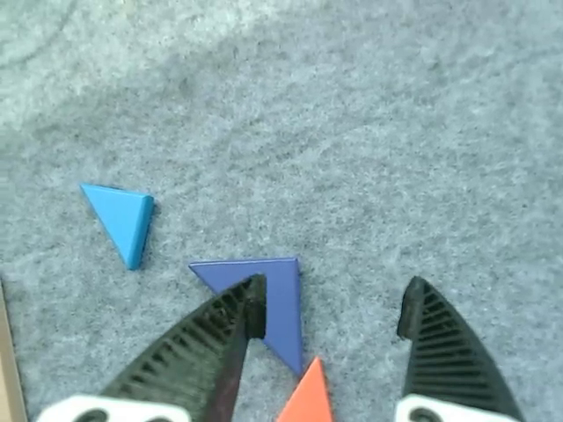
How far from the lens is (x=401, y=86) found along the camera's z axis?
18.4cm

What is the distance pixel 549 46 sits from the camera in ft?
0.59

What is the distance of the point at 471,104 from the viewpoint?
0.584ft

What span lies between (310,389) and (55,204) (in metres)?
0.15

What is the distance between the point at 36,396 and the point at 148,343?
5.7 centimetres

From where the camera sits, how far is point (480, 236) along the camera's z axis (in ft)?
0.55

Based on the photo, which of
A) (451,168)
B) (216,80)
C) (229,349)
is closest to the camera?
(229,349)

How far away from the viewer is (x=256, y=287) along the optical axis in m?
0.12

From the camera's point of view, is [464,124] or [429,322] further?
[464,124]

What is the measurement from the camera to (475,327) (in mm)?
162

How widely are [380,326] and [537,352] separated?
0.06 m

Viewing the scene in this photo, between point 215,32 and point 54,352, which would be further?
point 215,32

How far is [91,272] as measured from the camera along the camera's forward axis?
0.18m

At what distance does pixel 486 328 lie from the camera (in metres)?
0.16

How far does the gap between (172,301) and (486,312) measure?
133mm

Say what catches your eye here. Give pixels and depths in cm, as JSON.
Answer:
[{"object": "blue triangle", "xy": [123, 215], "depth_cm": 17.7}]

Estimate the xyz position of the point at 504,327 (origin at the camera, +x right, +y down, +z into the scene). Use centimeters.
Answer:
(8.6, 4.7, 16.0)

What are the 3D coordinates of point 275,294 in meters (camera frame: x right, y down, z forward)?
(-0.007, 0.034, 0.163)
